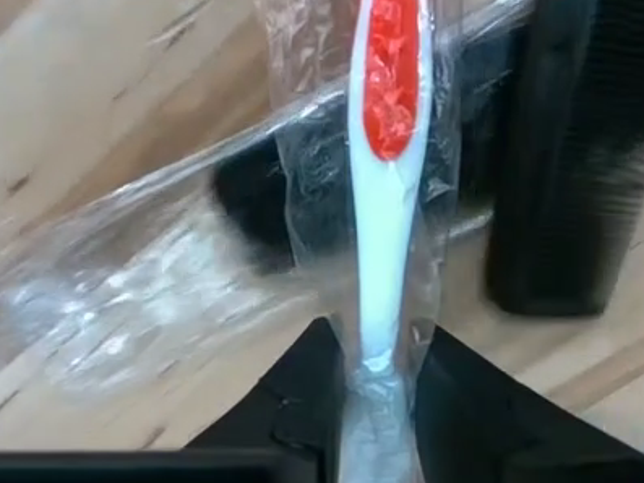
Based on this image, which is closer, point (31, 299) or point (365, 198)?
point (365, 198)

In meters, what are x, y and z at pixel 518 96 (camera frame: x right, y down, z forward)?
(0.035, -0.026, 0.093)

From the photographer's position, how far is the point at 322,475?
0.063m

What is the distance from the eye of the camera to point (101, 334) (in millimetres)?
115

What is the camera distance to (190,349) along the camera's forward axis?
117mm

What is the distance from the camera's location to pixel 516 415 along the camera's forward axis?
6.4 cm

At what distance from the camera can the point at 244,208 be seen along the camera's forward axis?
0.334ft

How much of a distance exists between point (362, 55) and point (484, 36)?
2.6 centimetres

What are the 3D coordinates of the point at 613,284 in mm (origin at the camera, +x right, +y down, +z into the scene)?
(63, 9, 112)

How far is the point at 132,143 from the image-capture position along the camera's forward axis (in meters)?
0.098

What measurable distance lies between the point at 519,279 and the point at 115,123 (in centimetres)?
8.3

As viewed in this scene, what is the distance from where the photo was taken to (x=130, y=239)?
10.6 centimetres

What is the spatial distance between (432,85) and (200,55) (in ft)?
0.133

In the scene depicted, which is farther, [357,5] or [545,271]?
[545,271]

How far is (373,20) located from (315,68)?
0.043 ft

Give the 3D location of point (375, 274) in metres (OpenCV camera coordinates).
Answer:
(0.009, 0.005, 0.084)

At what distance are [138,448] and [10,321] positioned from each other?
0.043 meters

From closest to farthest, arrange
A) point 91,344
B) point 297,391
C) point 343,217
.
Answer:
point 297,391 < point 343,217 < point 91,344

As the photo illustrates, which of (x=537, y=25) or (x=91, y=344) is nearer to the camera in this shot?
(x=537, y=25)

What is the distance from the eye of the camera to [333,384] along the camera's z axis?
0.075 meters

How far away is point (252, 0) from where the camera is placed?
8.9cm

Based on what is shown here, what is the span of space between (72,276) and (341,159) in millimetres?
62

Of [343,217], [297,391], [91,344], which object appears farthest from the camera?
[91,344]
